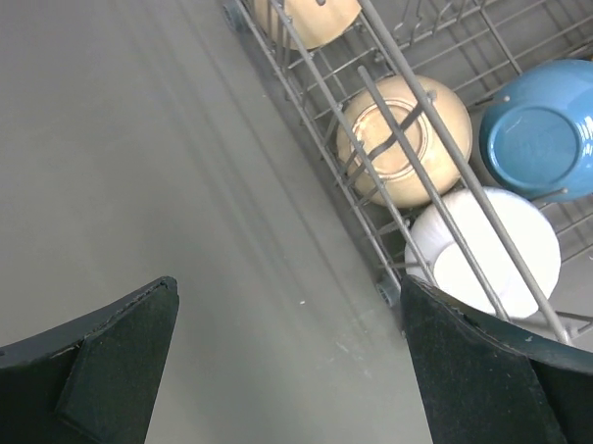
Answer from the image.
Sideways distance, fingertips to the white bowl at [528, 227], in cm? Close to 18 cm to the right.
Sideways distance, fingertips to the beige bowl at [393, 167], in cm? Close to 8 cm to the right.
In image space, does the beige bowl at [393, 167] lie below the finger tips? No.
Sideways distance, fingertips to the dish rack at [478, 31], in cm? Close to 21 cm to the right.
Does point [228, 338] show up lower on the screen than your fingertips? Yes.
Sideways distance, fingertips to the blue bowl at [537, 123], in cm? Close to 19 cm to the right.
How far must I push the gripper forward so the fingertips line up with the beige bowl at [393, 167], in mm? Around 146 mm forward.
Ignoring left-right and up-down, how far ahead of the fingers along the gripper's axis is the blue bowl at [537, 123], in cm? Something like 17 cm.
